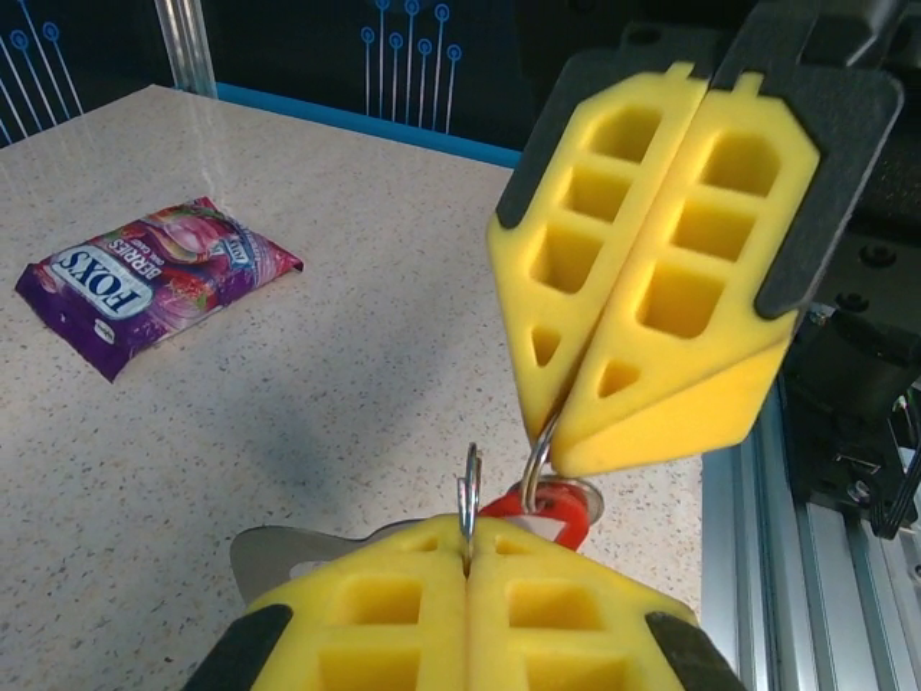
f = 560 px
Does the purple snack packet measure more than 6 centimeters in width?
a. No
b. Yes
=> b. Yes
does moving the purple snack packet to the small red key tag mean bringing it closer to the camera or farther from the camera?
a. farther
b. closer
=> b. closer
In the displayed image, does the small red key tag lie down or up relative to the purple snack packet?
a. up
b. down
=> b. down
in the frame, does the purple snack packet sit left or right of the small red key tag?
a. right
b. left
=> b. left
